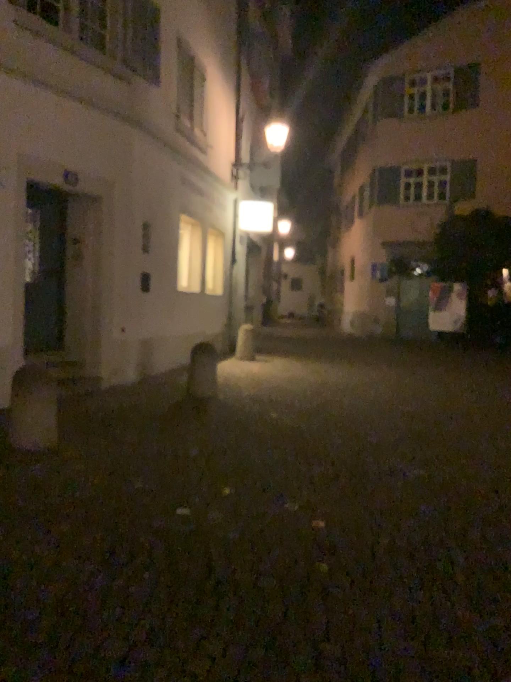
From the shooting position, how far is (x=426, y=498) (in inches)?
165

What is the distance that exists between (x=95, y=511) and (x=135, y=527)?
1.12 feet

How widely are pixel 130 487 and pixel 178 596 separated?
1409 mm

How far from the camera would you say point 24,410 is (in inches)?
187

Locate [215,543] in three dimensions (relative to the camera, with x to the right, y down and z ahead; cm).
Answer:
(-22, 119, 328)

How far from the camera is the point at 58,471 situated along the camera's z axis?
422cm

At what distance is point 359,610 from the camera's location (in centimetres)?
270

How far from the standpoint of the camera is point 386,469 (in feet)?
15.8

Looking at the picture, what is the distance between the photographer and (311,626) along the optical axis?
254 centimetres

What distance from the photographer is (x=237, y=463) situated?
4707 millimetres

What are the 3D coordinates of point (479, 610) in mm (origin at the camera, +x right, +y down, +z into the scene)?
(1076, 1324, 2768)

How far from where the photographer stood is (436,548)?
3383 mm

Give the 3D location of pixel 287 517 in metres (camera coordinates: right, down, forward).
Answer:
(0.21, 1.18, 3.71)

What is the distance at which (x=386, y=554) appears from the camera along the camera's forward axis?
129 inches
